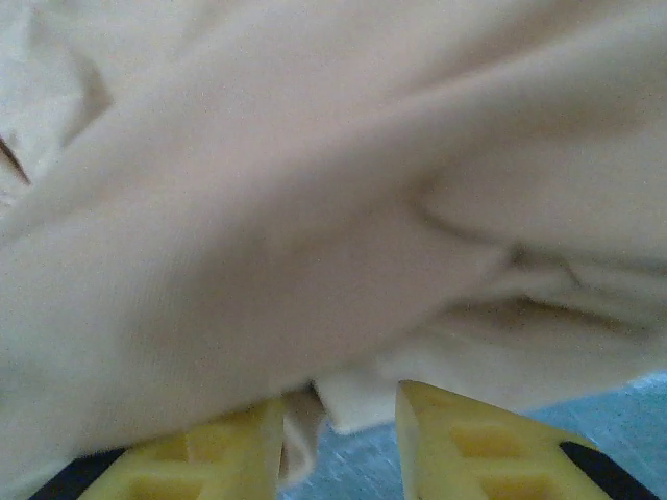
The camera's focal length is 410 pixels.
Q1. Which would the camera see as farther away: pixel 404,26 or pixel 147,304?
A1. pixel 404,26

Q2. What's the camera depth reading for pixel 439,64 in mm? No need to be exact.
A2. 105

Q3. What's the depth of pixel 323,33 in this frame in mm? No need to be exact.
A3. 120

